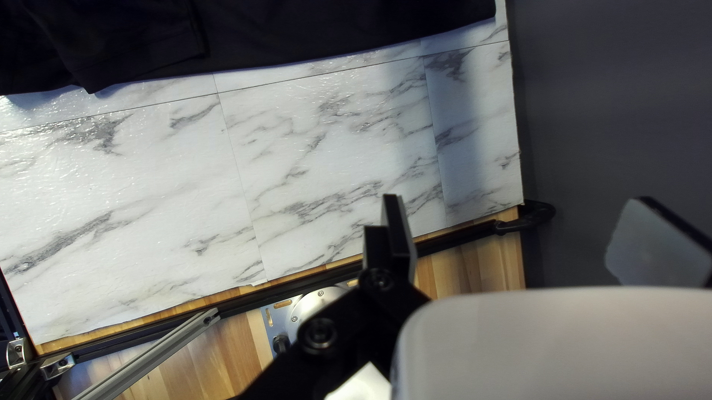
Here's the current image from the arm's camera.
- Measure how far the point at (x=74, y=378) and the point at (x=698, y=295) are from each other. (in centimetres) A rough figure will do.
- about 67 cm
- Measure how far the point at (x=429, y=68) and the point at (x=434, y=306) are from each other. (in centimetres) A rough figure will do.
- about 58 cm
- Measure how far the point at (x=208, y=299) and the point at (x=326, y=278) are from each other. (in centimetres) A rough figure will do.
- about 17 cm
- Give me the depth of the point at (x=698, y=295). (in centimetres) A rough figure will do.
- about 8 cm
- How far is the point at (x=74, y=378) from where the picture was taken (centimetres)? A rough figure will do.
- about 54 cm
